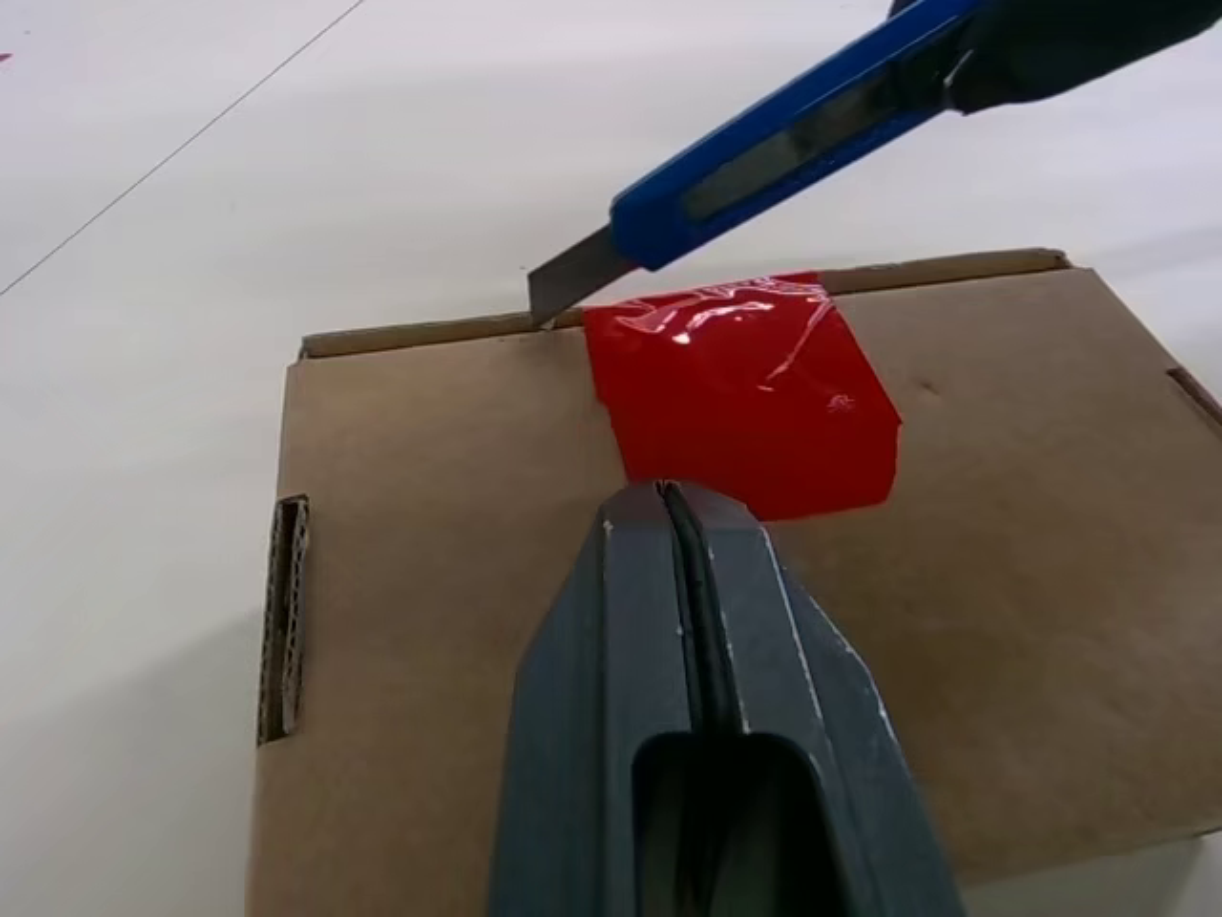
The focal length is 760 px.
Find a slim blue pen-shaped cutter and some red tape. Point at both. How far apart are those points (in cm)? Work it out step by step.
Slim blue pen-shaped cutter: pixel (875, 90), depth ~ 10.7 cm
Red tape: pixel (739, 390), depth ~ 11.7 cm
Difference in the image plane ~ 4.6 cm
Depth difference = 11.7 - 10.7 = 1.0 cm
Straight-line distance = sqrt(difference in the image plane**2 + depth difference**2) = sqrt(4.6**2 + 1.0**2) = 4.7 cm
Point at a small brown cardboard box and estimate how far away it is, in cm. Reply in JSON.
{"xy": [1028, 602], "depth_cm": 10.0}
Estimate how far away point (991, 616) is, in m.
0.099
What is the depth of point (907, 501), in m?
0.110
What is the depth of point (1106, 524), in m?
0.108
